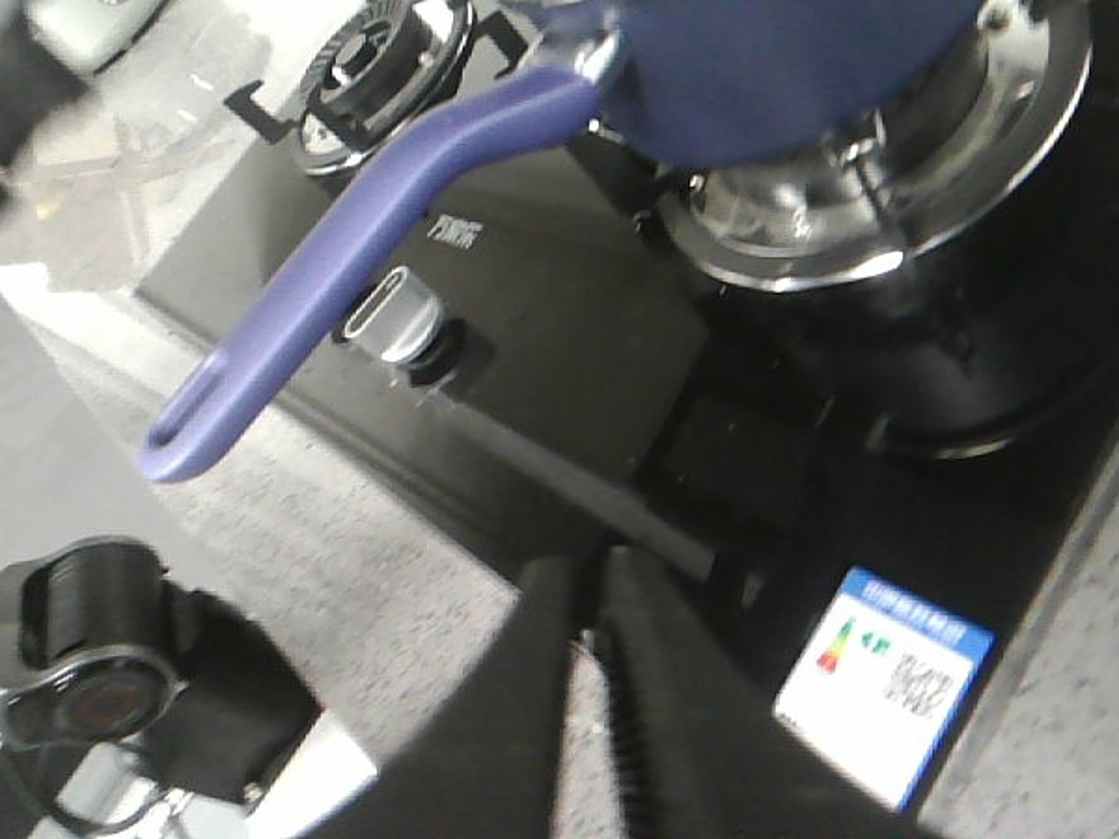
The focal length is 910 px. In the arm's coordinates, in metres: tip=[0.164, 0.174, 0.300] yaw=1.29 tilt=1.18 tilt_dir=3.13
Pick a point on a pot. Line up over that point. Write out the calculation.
Pot: pixel (795, 40)
Where the gripper would land: (601, 620)
Gap right in the image ≈ 0.039 m
Gap up in the image ≈ 0.194 m
Image right, in the arm's axes = (cos(yaw), sin(yaw)) = (cos(1.29), sin(1.29)) = (0.277, 0.961)
Image up, in the arm's axes = (-sin(yaw), cos(yaw)) = (-0.961, 0.277)
Move = gap right * image right + gap up * image up = 0.039 * (0.277, 0.961) + 0.194 * (-0.961, 0.277) = (-0.176, 0.091) m
New position = tip + move = (0.164, 0.174) + (-0.176, 0.091) = (-0.012, 0.265) m
Distance to move = sqrt((-0.176)^2 + 0.091^2) = 0.198 m
Lined up already (within 0.02 m)? 0.198 >= 0.02, so no
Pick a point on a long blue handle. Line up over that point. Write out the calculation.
Long blue handle: pixel (368, 245)
Where the gripper would land: (601, 620)
Gap right in the image ≈ -0.084 m
Gap up in the image ≈ 0.148 m
Image right, in the arm's axes = (cos(yaw), sin(yaw)) = (cos(1.29), sin(1.29)) = (0.277, 0.961)
Image up, in the arm's axes = (-sin(yaw), cos(yaw)) = (-0.961, 0.277)
Move = gap right * image right + gap up * image up = -0.084 * (0.277, 0.961) + 0.148 * (-0.961, 0.277) = (-0.165, -0.040) m
New position = tip + move = (0.164, 0.174) + (-0.165, -0.040) = (-0.001, 0.134) m
Distance to move = sqrt((-0.165)^2 + (-0.040)^2) = 0.170 m
Lined up already (within 0.02 m)? 0.170 >= 0.02, so no
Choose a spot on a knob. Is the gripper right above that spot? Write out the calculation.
Knob: pixel (394, 317)
Where the gripper would land: (601, 620)
Gap right in the image ≈ -0.193 m
Gap up in the image ≈ 0.273 m
Image right, in the arm's axes = (cos(yaw), sin(yaw)) = (cos(1.29), sin(1.29)) = (0.277, 0.961)
Image up, in the arm's axes = (-sin(yaw), cos(yaw)) = (-0.961, 0.277)
Move = gap right * image right + gap up * image up = -0.193 * (0.277, 0.961) + 0.273 * (-0.961, 0.277) = (-0.316, -0.110) m
New position = tip + move = (0.164, 0.174) + (-0.316, -0.110) = (-0.152, 0.064) m
Distance to move = sqrt((-0.316)^2 + (-0.110)^2) = 0.335 m
Lined up (within 0.02 m)? 0.335 >= 0.02, so no
